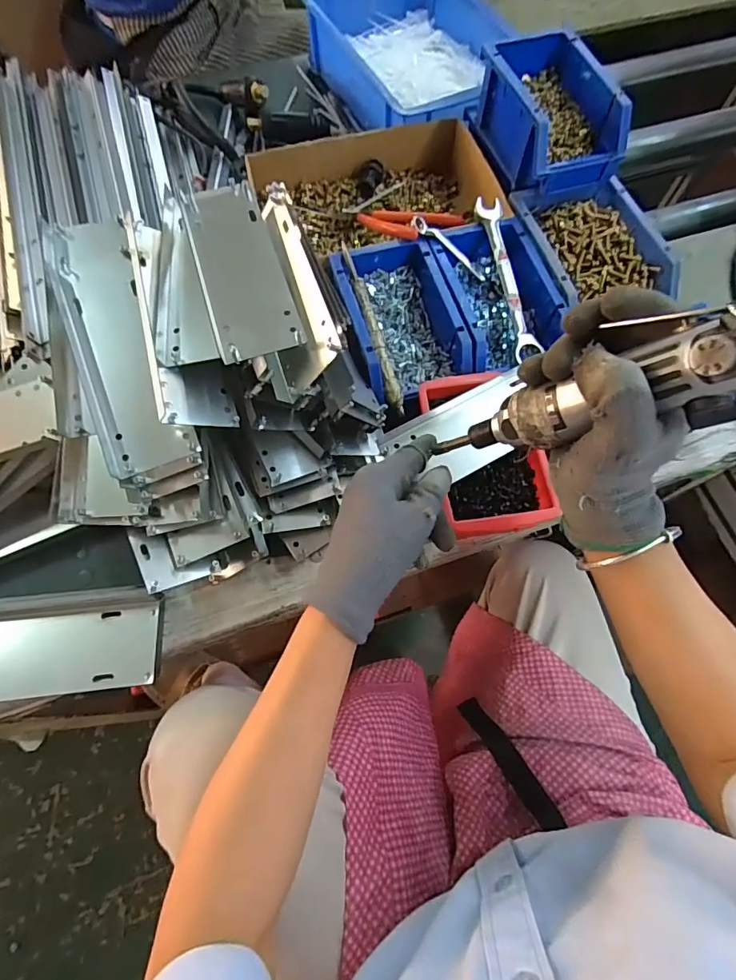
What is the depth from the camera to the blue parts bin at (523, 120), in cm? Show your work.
Opposite edges: (554, 32), (552, 192)
Physical size across the line of sight: about 17.0 cm
Size in pixels = sqrt((554 - 552)^2 + (192 - 32)^2) = 160 px
Focal length: about 480 px
Distance = focal length * physical size / size in pixels = 480 * 17.0 / 160 = 51.0 cm
